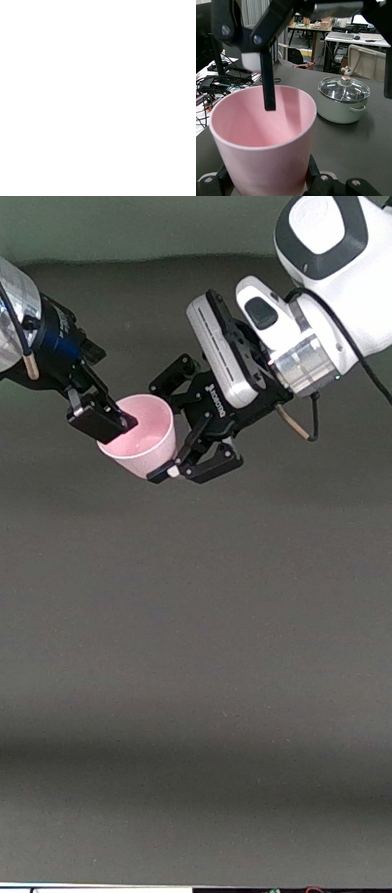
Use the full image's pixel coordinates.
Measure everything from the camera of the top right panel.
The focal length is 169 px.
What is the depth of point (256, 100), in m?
0.14
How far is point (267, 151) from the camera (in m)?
0.08
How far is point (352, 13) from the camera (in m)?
0.13
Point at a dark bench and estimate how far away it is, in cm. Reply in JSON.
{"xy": [384, 148], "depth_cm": 69.3}
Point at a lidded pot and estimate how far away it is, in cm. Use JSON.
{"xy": [343, 100], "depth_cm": 72.5}
